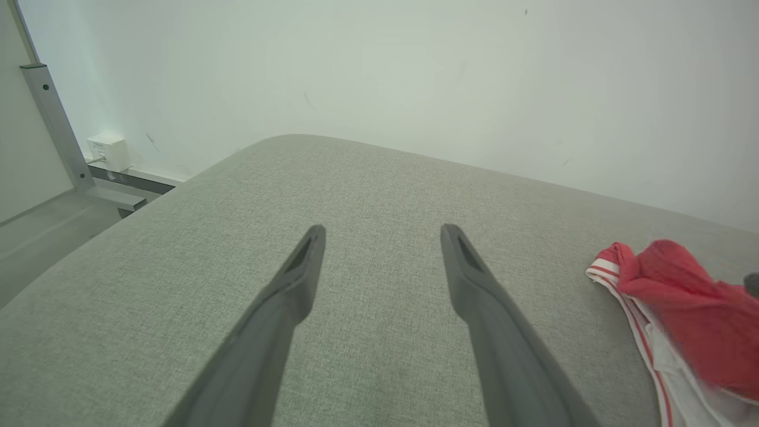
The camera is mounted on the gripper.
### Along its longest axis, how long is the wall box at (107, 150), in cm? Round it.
11 cm.

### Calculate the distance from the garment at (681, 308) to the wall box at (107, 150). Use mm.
1170 mm.

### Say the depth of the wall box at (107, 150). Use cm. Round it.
78 cm.

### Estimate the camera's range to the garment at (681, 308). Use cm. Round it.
20 cm.

